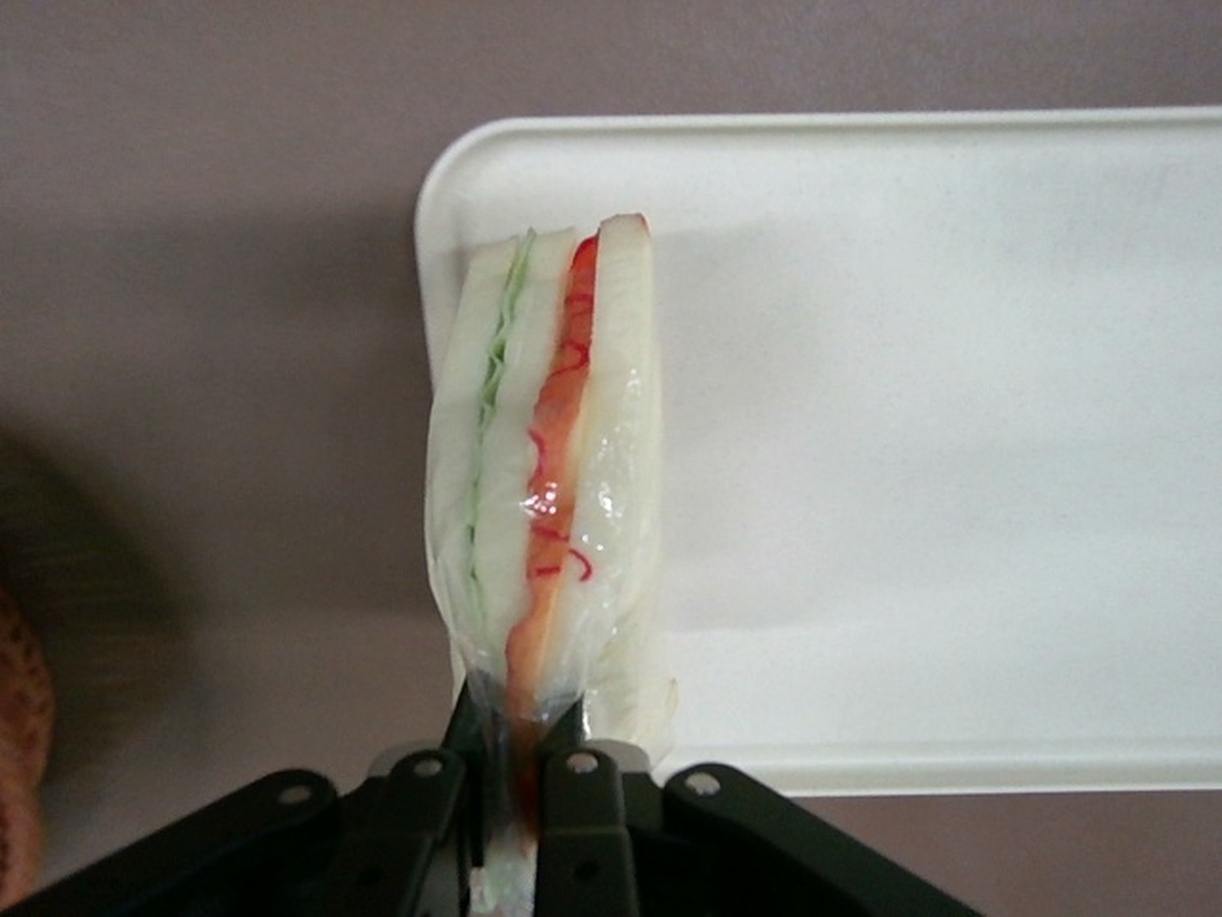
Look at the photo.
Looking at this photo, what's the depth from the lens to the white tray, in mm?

275

